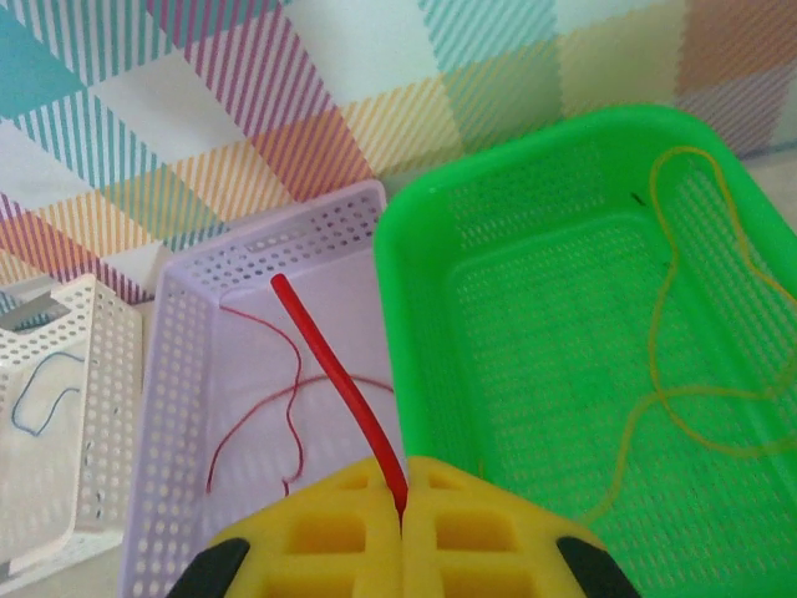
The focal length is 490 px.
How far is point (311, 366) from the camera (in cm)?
48.4
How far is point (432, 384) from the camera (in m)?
0.361
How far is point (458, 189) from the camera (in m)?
0.418
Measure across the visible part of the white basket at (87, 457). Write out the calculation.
Actual span ≈ 29.3 cm
Edge pixels: (71, 282), (71, 563)
Apparent span = 563 − 282 = 281 px
